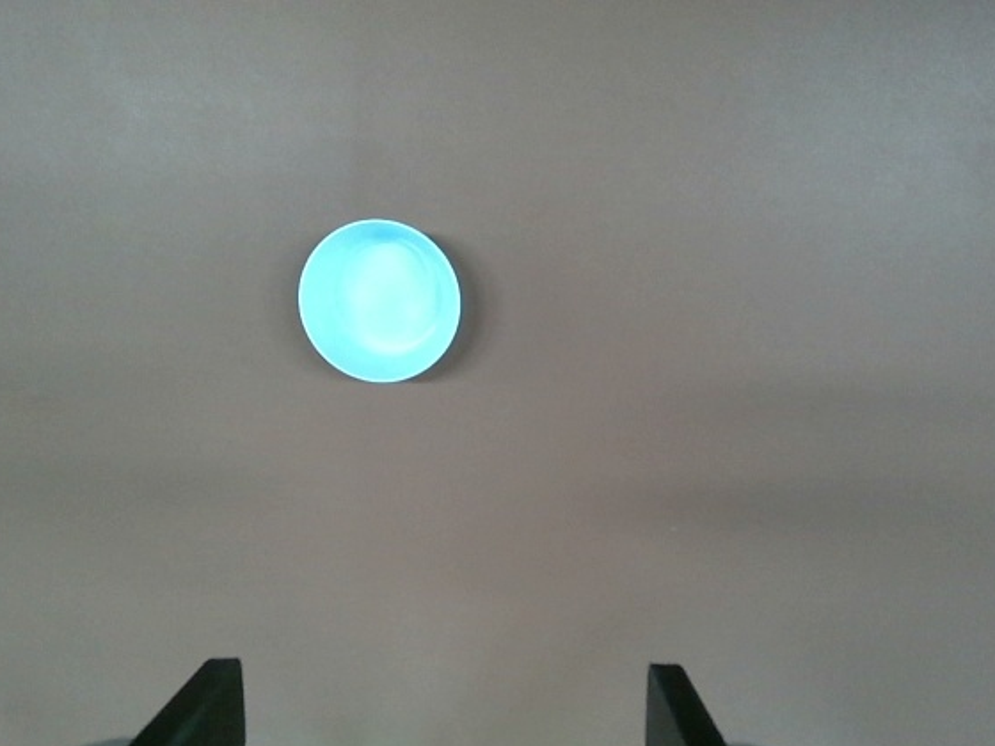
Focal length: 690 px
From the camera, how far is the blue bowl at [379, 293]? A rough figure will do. around 55 cm
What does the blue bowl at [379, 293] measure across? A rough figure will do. around 12 cm
